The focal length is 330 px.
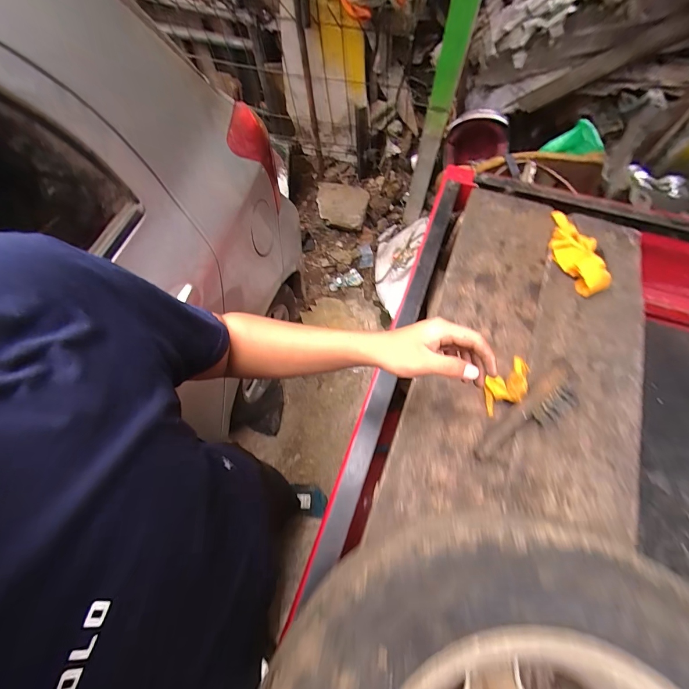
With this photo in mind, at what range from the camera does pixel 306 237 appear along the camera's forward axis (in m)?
1.733

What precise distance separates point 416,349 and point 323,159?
5.422ft

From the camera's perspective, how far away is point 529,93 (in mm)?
1178

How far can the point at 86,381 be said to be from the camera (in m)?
0.190

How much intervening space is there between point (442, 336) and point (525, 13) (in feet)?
4.268

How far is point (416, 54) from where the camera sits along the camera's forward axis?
122.4 centimetres

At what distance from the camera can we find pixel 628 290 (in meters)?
0.580

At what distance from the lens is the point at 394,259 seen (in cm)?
141.7

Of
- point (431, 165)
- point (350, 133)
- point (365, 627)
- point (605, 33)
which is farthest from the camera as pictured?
point (350, 133)

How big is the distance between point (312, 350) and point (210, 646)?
27.8 cm

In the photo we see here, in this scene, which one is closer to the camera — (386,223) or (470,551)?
(470,551)

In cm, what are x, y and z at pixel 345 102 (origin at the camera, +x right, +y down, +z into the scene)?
(0.6, -99.6, 134.6)

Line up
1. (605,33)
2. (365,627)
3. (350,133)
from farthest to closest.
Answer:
(350,133)
(605,33)
(365,627)

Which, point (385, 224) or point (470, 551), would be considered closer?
point (470, 551)

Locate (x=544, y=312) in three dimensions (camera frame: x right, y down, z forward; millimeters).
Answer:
(349, -55, 571)

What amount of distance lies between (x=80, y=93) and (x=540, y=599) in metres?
0.807

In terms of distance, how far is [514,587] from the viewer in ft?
0.943

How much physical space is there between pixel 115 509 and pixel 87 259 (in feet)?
0.527

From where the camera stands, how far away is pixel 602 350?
53.9 cm

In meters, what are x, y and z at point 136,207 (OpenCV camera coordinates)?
(-0.349, -0.230, 0.547)

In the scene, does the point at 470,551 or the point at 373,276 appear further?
the point at 373,276

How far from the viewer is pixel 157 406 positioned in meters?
0.224

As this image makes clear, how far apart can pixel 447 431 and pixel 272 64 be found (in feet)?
5.247
